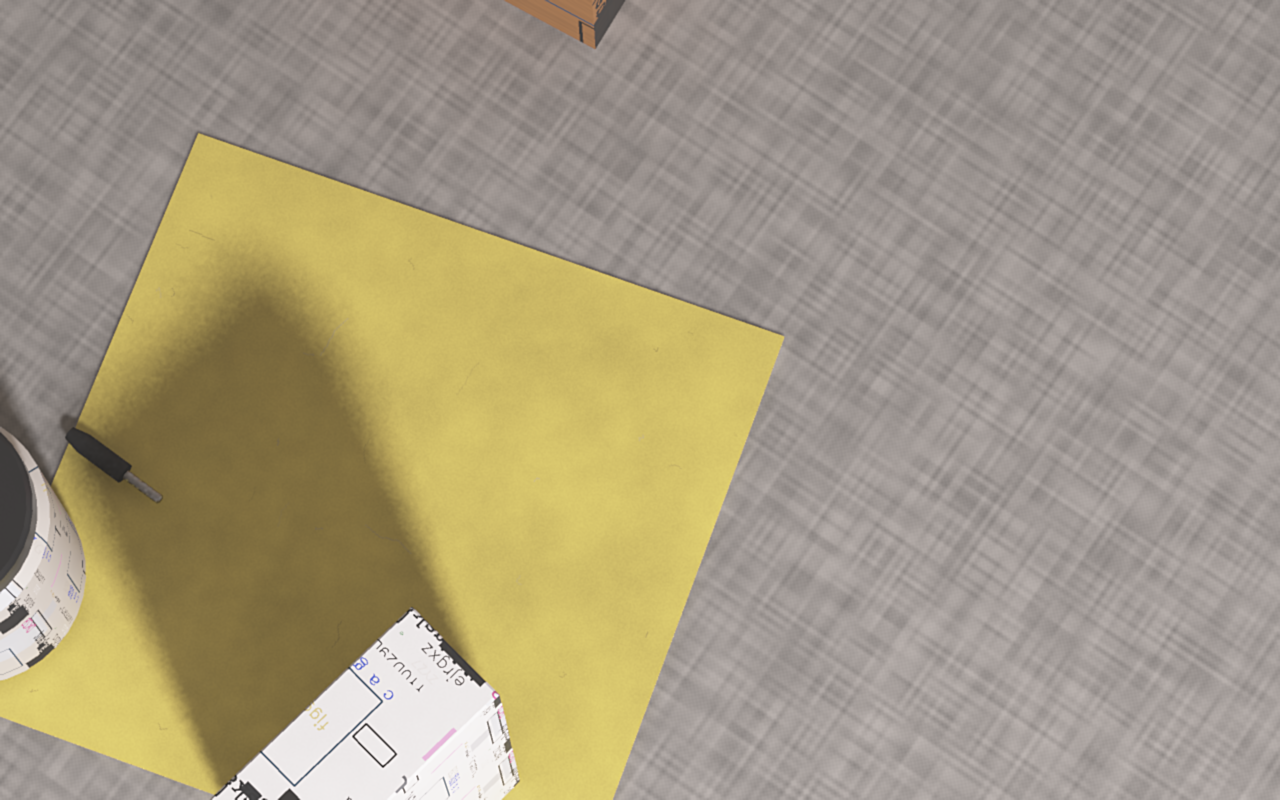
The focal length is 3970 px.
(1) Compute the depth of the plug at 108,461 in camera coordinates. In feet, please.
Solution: Around 5.1 feet.
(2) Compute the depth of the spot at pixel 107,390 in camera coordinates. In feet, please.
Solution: Roughly 5.1 feet from the viewpoint.
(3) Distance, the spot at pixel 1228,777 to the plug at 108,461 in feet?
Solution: They're about 1.5 feet apart.
